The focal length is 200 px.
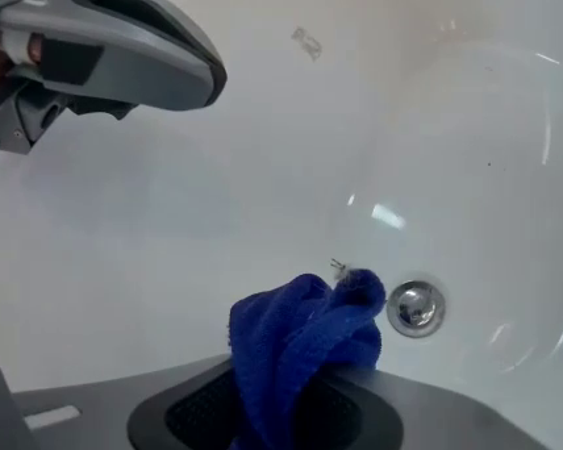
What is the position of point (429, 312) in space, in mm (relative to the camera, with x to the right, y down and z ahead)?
(181, 99, 195)

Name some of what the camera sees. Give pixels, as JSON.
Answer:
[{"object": "blue cloth", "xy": [292, 357]}]

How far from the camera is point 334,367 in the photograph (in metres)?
0.073

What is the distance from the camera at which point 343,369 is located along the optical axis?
0.072 metres

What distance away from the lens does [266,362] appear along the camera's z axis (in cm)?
7.3

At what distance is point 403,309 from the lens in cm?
21.9

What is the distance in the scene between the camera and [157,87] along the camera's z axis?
7.5 cm

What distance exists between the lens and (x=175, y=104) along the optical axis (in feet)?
0.279

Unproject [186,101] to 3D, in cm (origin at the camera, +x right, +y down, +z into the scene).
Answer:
(-4.5, -6.2, 8.6)

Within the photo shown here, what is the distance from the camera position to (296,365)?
2.77 inches

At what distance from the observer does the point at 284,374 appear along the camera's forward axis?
0.070m
